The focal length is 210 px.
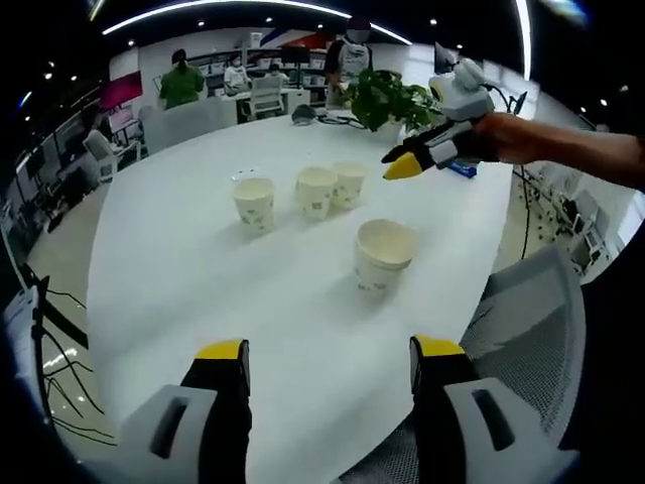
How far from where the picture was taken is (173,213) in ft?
1.32

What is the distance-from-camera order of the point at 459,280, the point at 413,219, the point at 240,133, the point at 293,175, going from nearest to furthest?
the point at 459,280 < the point at 413,219 < the point at 293,175 < the point at 240,133

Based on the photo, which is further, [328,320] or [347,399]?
[328,320]

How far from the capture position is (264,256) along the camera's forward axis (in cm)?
33.8

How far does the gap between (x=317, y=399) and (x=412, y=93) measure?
95.0 cm

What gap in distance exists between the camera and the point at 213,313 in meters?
0.26

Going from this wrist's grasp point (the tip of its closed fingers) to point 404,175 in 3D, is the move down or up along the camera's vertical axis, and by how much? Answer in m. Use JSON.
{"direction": "up", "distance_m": 0.139}

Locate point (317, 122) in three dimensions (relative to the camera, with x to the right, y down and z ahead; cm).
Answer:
(-5.3, -63.1, 99.1)

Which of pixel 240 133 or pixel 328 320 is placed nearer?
pixel 328 320

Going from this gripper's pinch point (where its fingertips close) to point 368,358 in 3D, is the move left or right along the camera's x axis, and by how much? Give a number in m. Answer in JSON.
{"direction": "right", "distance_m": 0.053}

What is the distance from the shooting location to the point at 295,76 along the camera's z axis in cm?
273.2

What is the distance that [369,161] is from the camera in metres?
0.65

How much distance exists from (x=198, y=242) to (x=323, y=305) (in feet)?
0.85

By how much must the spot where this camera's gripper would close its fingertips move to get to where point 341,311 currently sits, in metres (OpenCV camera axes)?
(0.020, 0.043, 0.157)

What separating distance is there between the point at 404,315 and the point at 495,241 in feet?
1.17

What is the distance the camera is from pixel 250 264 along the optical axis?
0.32 m

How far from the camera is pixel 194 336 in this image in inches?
8.96

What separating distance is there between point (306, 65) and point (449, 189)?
464.3 centimetres

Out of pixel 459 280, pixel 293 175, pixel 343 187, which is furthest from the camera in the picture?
pixel 293 175

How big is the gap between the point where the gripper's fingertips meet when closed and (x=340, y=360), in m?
0.14

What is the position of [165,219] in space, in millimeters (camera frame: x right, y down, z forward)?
(-376, -55, 387)

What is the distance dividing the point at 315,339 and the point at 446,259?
0.928 feet

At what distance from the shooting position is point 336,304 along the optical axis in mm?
288

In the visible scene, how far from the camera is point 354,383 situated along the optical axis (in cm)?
21.1

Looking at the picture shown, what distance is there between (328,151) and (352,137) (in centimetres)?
22.8

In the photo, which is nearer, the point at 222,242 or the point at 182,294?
the point at 182,294

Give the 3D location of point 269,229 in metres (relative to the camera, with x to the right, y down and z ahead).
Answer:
(-0.105, -0.024, 0.374)
